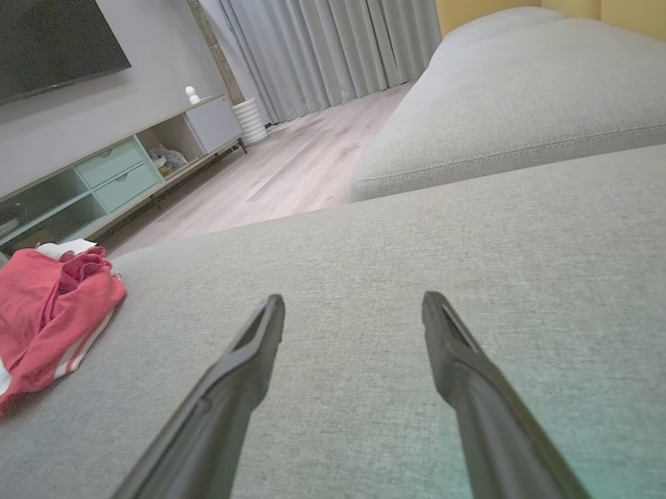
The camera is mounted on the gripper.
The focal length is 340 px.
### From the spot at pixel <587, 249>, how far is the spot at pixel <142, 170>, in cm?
243 cm

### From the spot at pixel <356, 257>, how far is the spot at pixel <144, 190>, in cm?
228 cm

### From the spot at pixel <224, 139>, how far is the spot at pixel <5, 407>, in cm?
281 cm

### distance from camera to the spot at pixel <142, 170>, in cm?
217 cm

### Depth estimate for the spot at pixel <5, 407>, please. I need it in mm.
241 mm

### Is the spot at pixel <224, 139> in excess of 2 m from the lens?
Yes

